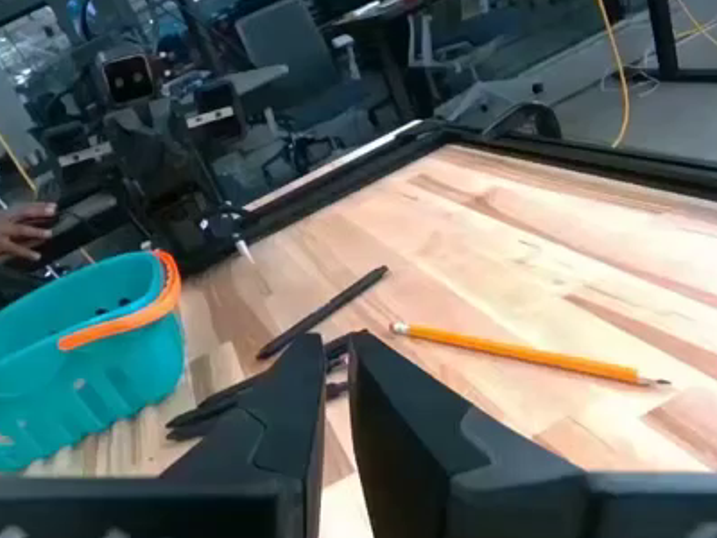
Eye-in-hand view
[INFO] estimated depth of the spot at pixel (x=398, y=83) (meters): 3.54
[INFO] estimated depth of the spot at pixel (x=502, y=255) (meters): 0.50
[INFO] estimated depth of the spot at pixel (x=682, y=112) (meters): 3.17
